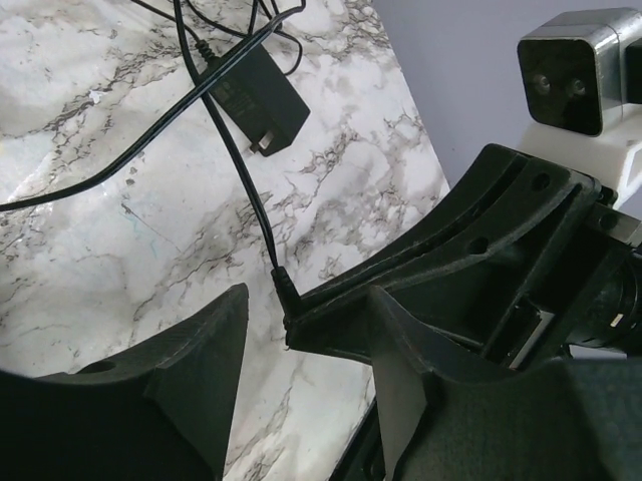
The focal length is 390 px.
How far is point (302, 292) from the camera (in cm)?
31.5
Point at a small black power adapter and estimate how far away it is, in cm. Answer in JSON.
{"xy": [255, 94], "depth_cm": 26.8}
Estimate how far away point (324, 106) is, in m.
0.371
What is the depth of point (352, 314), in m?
0.156
